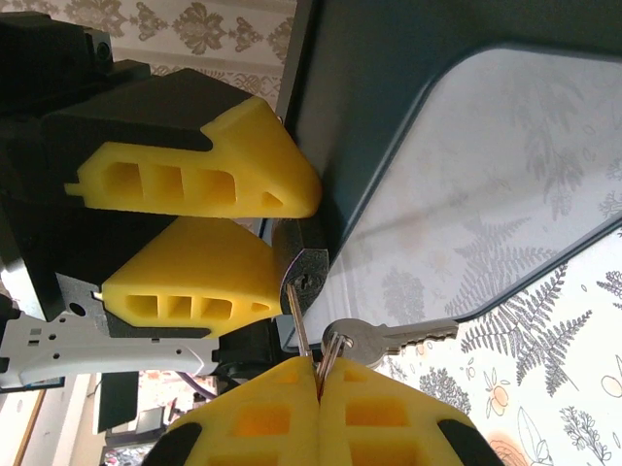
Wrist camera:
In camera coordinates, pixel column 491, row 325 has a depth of 0.22 m.
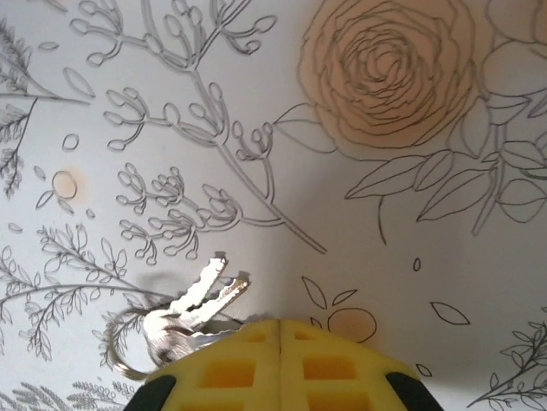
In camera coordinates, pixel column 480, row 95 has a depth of 0.07 m.
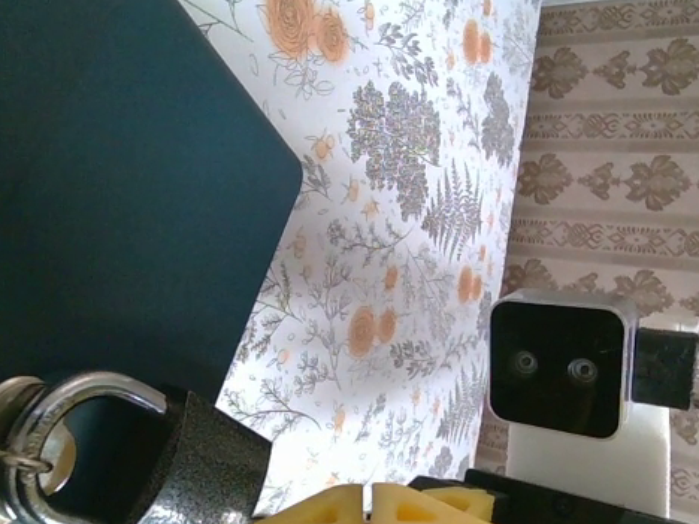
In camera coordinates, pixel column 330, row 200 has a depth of 0.38 m.
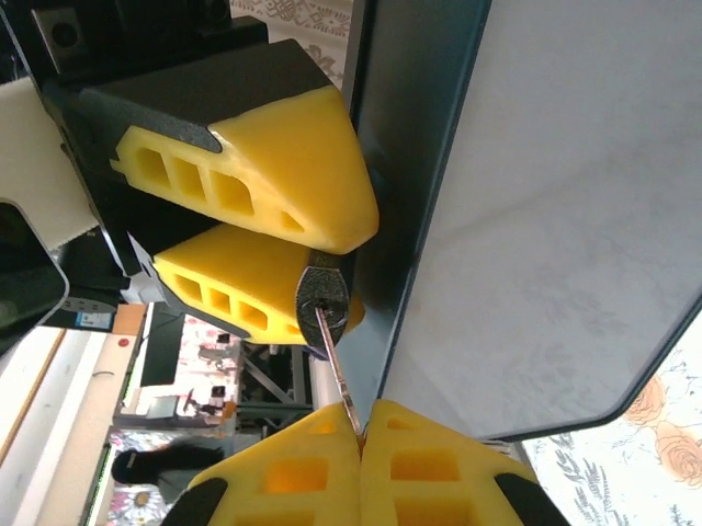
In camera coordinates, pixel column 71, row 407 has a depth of 4.05 m.
